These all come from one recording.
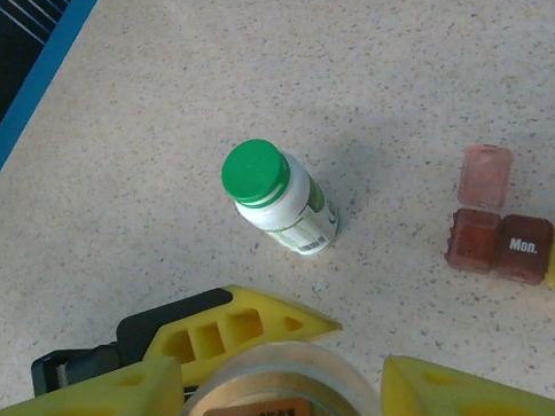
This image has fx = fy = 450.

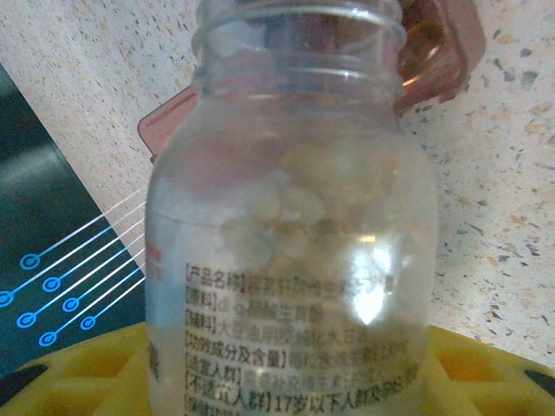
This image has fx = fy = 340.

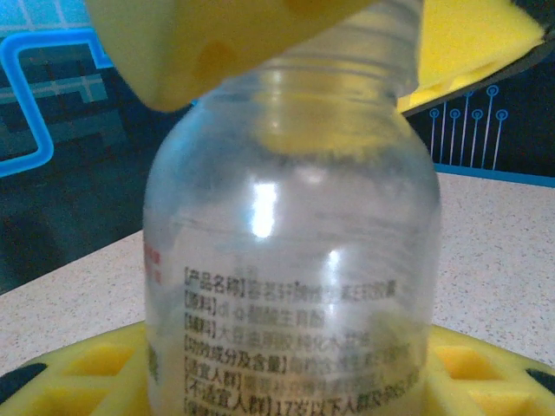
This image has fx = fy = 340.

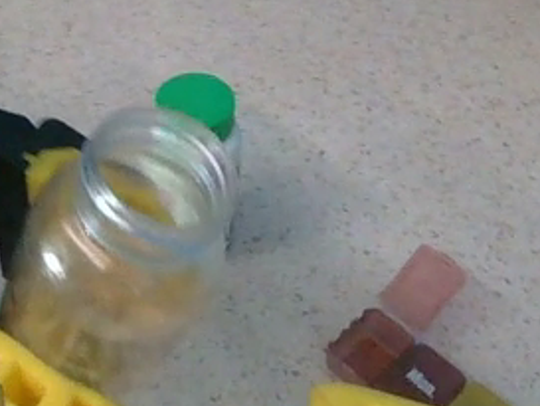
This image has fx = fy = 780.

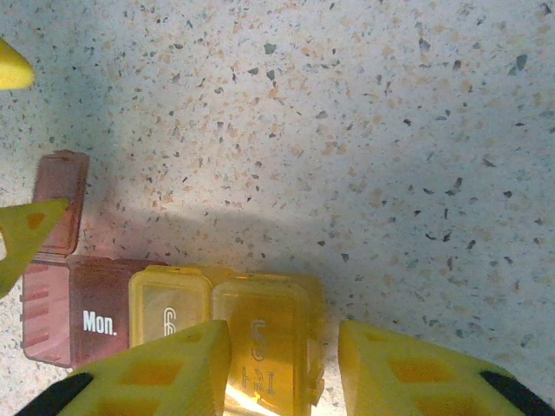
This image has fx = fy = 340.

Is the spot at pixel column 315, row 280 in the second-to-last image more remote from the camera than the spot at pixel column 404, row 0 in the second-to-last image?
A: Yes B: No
B

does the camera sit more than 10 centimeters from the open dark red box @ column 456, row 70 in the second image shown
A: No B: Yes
A

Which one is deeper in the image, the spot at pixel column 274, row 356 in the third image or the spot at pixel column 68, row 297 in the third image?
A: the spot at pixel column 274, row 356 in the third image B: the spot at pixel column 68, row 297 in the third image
B

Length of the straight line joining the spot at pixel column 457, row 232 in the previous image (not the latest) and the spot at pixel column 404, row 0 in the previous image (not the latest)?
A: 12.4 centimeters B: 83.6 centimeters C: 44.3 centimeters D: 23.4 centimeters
D

